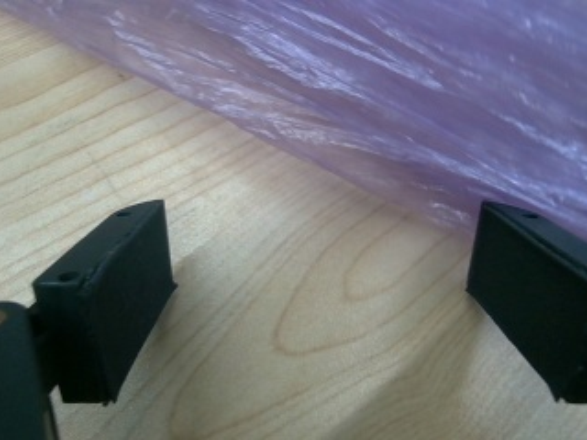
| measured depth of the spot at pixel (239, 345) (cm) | 9.9 |
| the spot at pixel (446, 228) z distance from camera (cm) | 11.6 |
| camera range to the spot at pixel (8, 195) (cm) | 11.3 |
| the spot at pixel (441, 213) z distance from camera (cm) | 11.7 |
